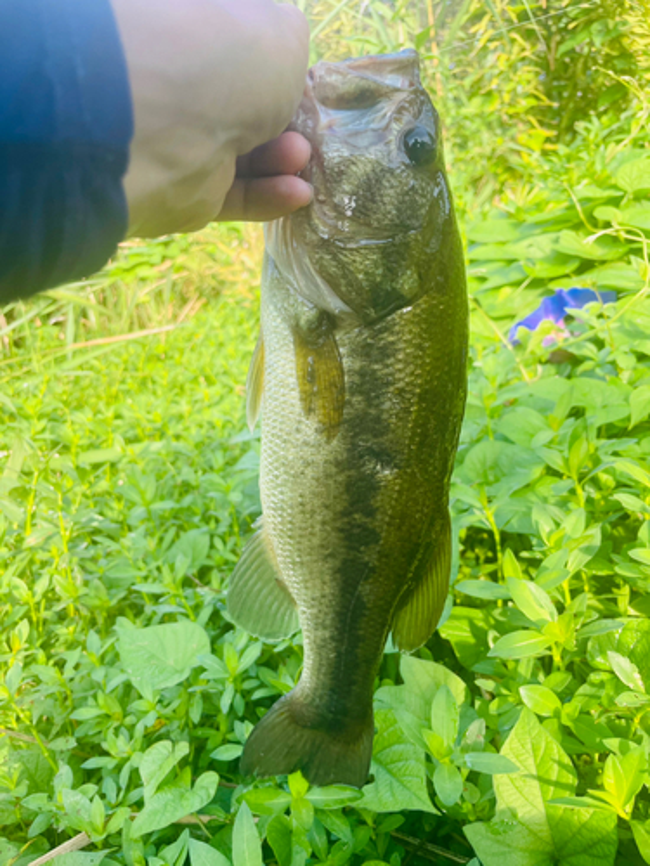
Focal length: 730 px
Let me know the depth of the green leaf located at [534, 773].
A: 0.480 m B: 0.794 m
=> A
